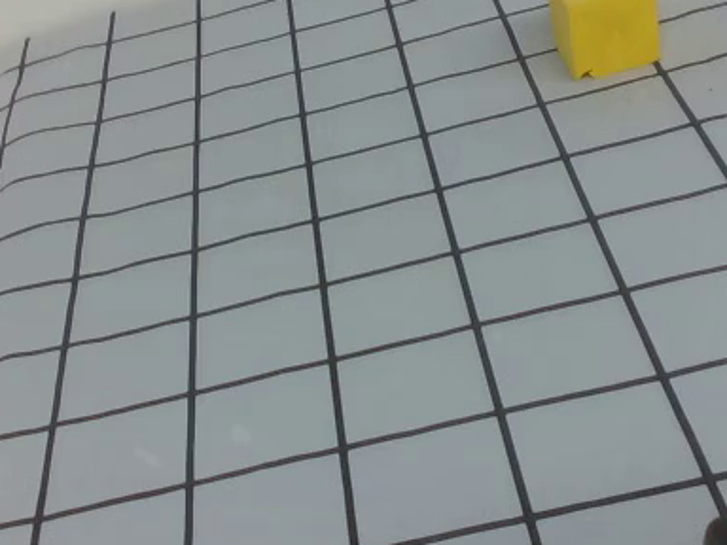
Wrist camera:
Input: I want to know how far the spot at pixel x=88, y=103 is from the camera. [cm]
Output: 55.6 centimetres
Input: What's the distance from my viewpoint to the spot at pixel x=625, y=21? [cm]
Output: 45.2 centimetres
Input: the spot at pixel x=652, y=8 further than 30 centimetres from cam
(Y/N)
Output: Y
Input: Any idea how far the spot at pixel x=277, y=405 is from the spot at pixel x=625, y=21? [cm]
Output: 21.0 centimetres
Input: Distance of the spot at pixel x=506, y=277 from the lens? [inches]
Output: 15.2 inches
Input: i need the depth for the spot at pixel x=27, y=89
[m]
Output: 0.582 metres
